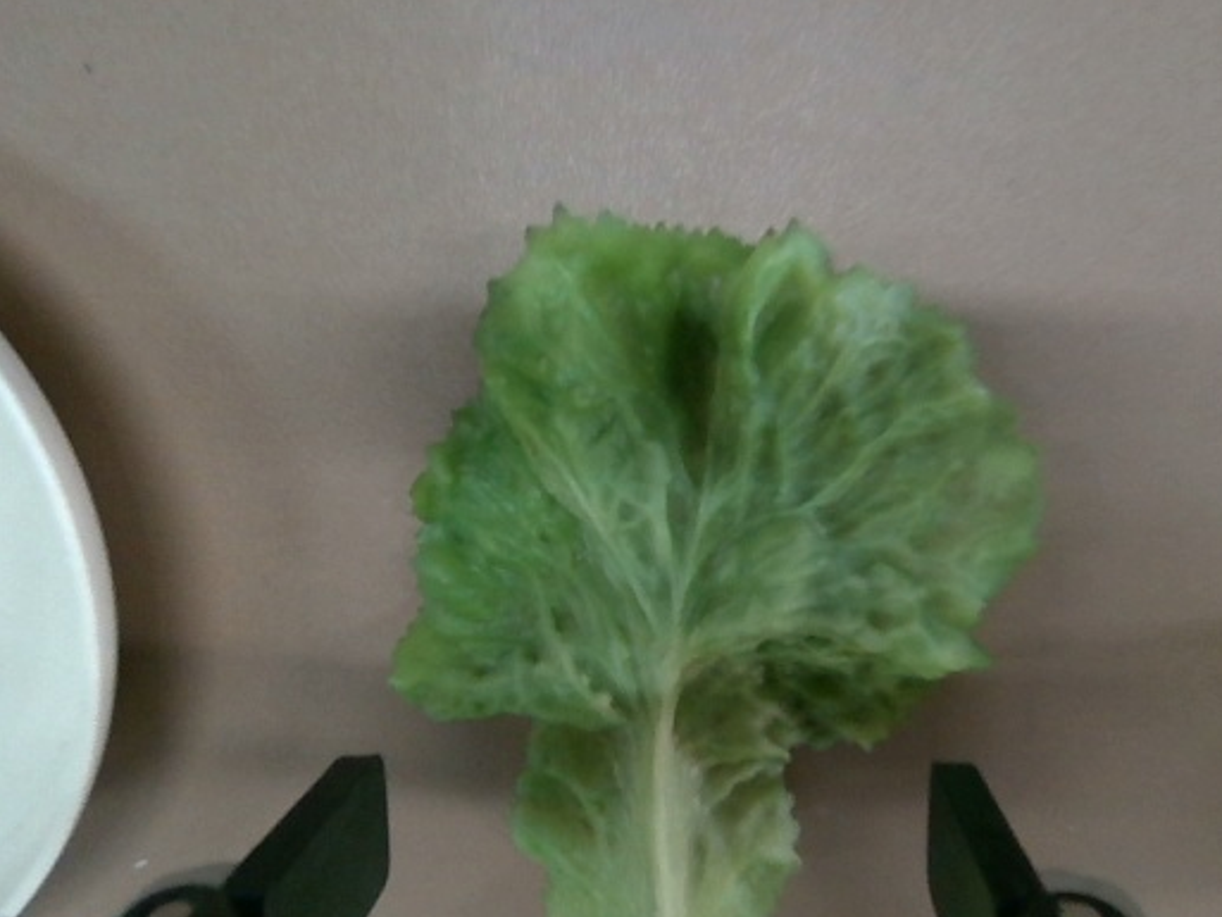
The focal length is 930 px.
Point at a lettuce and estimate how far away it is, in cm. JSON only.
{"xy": [730, 503], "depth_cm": 17.5}
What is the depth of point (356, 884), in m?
0.137
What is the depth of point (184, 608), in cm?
19.7
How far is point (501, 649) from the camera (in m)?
0.184
